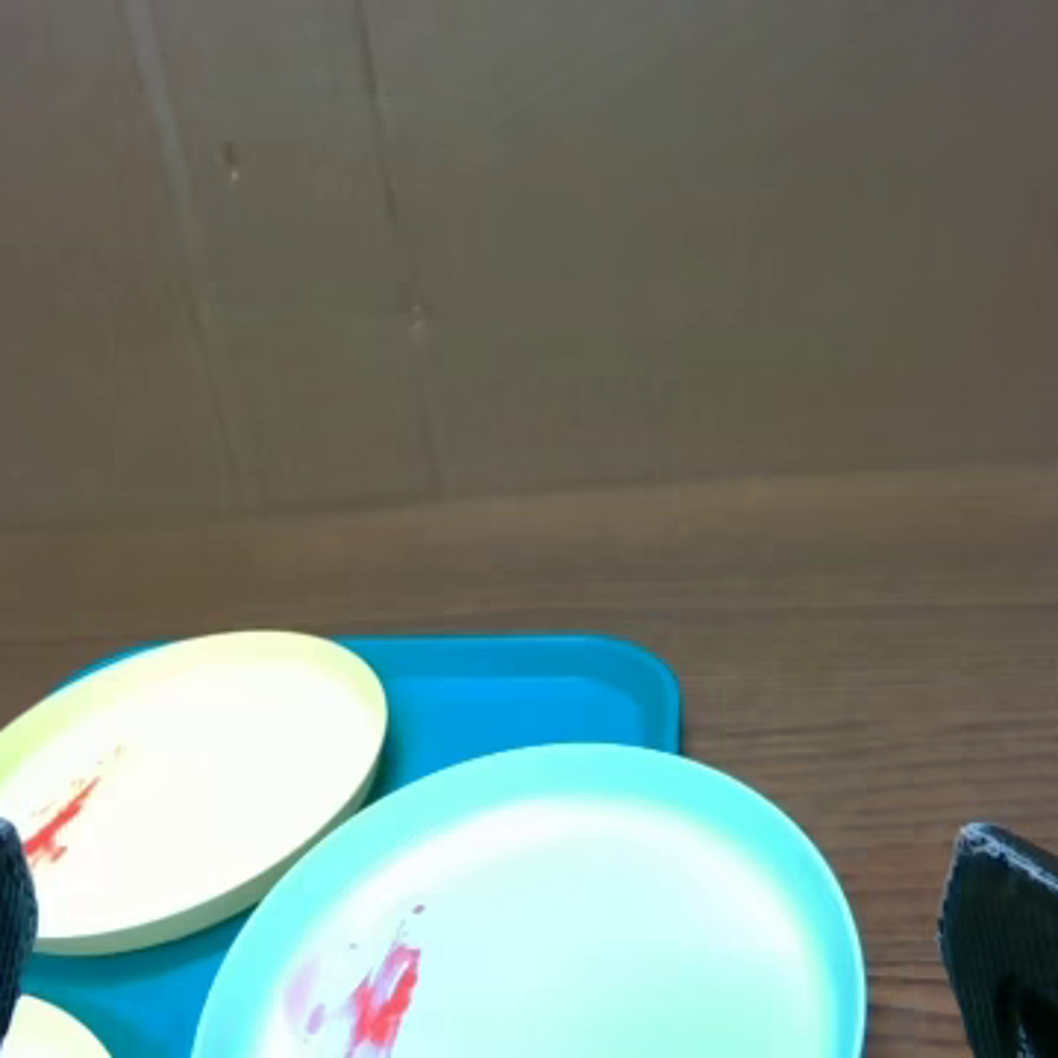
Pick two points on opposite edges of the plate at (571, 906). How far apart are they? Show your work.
True size ≈ 17.6 cm
Opposite edges: (265, 900), (844, 900)
Size in pixels = 844 − 265 = 579 px
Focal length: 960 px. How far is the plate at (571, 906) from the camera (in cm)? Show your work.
Distance from the camera = focal length × true size / size in pixels = 960 × 17.6 / 579 = 29.2 cm
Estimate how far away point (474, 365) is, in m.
0.613
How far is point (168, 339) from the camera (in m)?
0.644
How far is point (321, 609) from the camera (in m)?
0.534
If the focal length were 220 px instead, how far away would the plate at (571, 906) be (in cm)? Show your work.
Distance from the camera = focal length × true size / size in pixels = 220 × 17.6 / 579 = 6.7 cm
